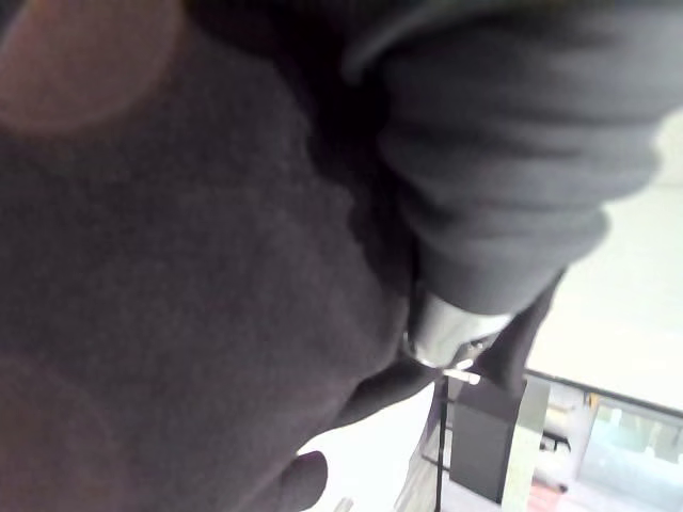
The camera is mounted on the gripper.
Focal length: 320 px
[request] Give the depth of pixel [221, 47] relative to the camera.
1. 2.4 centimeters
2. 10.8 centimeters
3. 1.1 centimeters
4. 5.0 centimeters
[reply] 4. 5.0 centimeters
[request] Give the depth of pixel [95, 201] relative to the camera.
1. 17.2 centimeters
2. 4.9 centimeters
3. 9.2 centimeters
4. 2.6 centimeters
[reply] 2. 4.9 centimeters
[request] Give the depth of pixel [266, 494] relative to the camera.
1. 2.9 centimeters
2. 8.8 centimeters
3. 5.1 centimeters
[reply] 2. 8.8 centimeters
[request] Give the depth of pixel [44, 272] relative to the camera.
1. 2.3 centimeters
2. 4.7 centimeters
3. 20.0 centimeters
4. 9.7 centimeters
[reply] 2. 4.7 centimeters
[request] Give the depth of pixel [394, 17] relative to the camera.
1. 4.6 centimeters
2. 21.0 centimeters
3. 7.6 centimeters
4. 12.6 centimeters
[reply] 1. 4.6 centimeters
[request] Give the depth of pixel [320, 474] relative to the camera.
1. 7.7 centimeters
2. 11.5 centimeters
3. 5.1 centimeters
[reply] 2. 11.5 centimeters
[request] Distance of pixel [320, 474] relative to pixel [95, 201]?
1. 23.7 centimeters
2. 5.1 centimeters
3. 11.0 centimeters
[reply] 3. 11.0 centimeters
